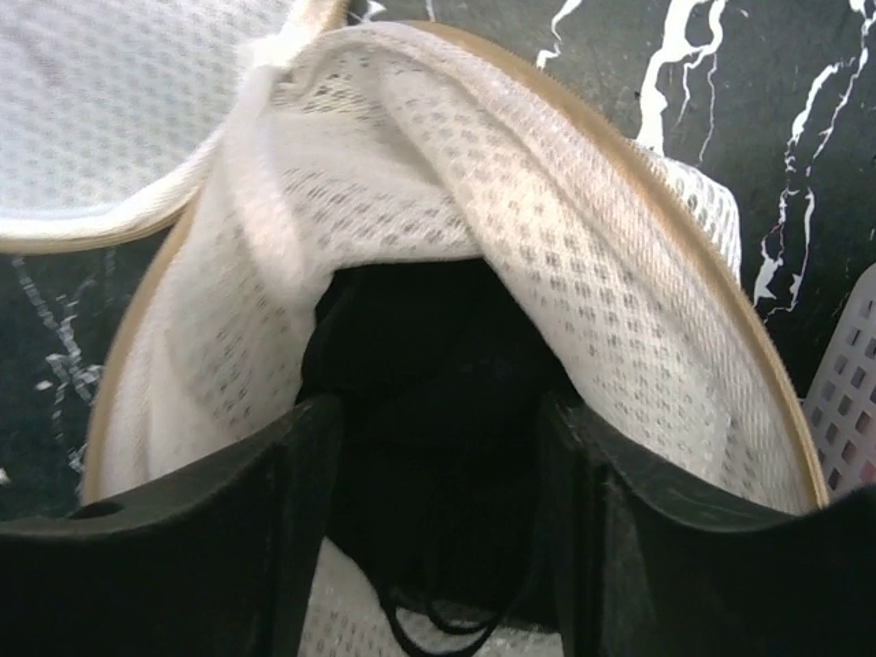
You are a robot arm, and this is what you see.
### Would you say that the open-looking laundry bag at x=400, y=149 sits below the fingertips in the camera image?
nope

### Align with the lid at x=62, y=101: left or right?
left

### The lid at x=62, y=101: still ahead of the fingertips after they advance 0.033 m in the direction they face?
yep

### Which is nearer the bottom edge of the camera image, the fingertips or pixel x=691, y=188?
the fingertips

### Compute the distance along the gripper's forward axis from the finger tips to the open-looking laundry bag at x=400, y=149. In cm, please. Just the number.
3.3

